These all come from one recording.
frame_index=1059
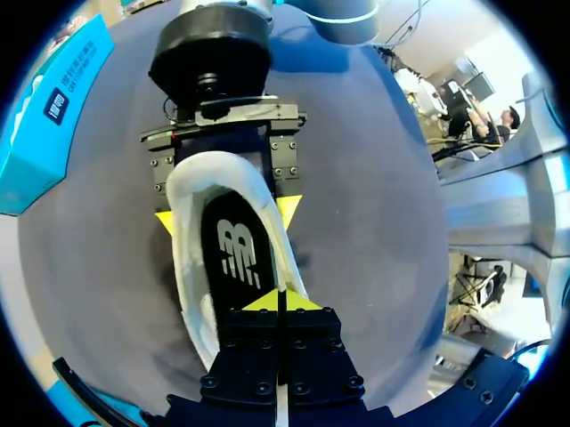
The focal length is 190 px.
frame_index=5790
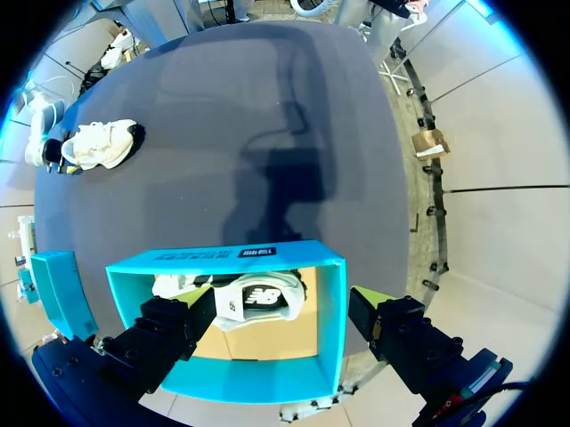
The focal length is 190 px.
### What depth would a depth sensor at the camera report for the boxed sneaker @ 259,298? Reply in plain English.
The camera is 307 millimetres from the boxed sneaker @ 259,298.

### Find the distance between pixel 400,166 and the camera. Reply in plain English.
I'd estimate 367 millimetres.

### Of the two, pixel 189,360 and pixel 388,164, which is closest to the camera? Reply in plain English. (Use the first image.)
Pixel 189,360, by the look of it.

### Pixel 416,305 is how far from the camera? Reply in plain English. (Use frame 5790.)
Roughly 67 millimetres from the viewpoint.

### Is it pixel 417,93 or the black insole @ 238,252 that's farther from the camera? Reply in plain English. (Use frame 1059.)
Pixel 417,93 is the more distant one.

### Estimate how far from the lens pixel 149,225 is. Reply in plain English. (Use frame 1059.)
Roughly 166 millimetres.

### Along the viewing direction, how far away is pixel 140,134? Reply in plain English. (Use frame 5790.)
324 millimetres or so.

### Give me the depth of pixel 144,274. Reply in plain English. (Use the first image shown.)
159 millimetres from the camera.

